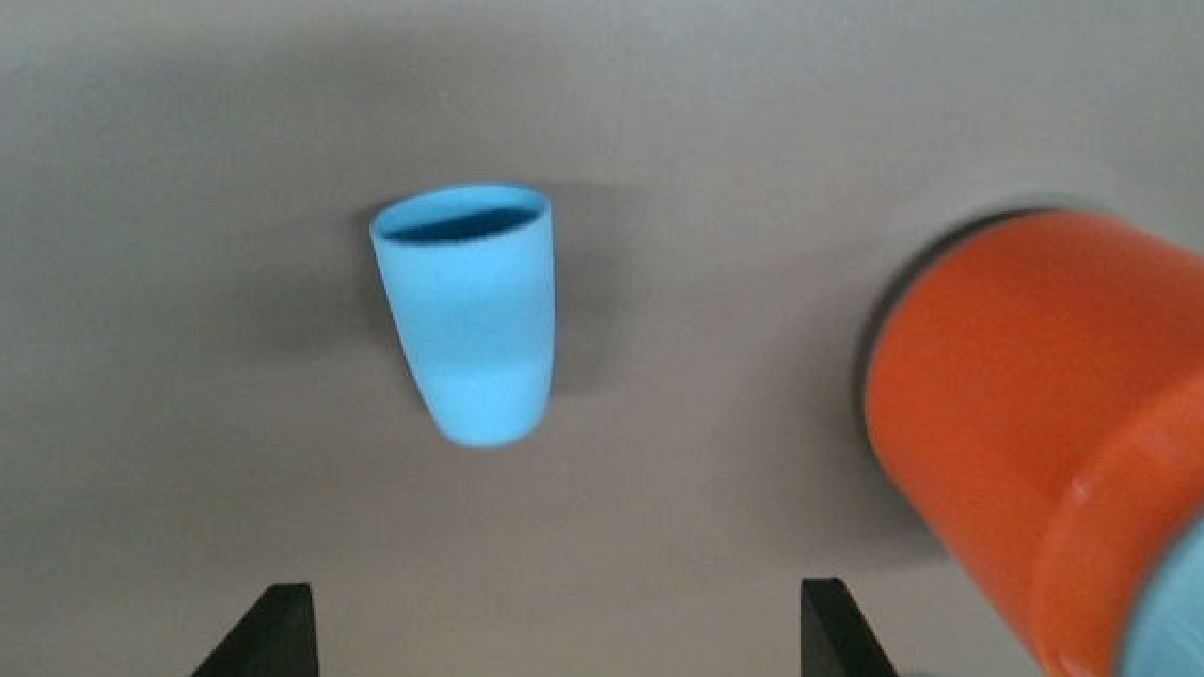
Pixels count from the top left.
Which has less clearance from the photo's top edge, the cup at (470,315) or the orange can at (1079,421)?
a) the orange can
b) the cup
b) the cup
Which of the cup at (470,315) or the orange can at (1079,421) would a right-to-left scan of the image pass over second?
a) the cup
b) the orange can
a) the cup
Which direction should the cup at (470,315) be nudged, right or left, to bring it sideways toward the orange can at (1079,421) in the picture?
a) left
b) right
b) right
